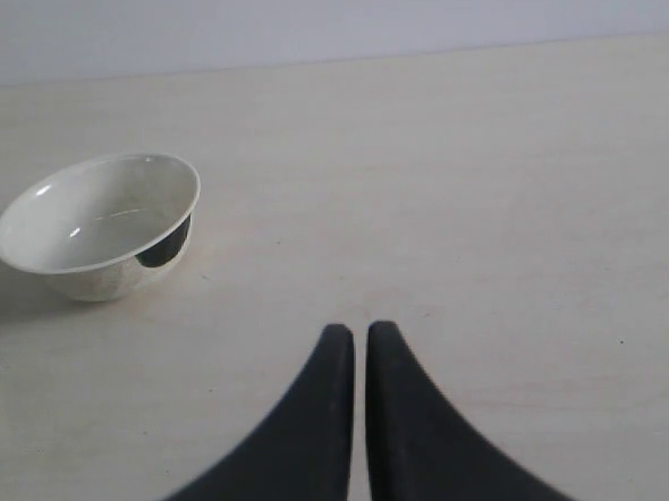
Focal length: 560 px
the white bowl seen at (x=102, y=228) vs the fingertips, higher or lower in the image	Higher.
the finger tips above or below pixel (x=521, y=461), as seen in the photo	Above.
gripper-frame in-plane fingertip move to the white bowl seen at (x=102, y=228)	Left: 18.5 cm / down: 8.1 cm.
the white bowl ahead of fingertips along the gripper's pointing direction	28.3 cm.
